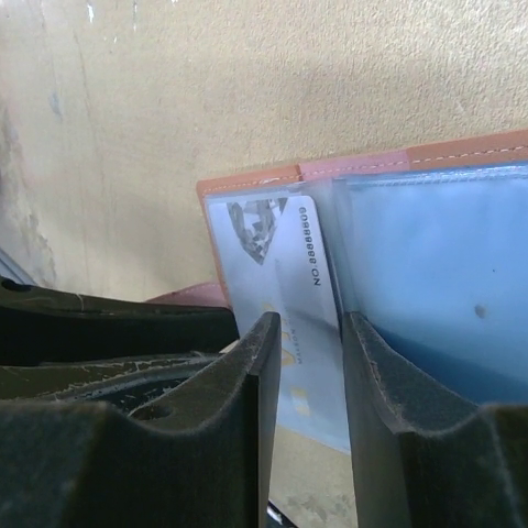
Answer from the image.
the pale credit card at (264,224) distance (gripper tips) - 3.6 cm
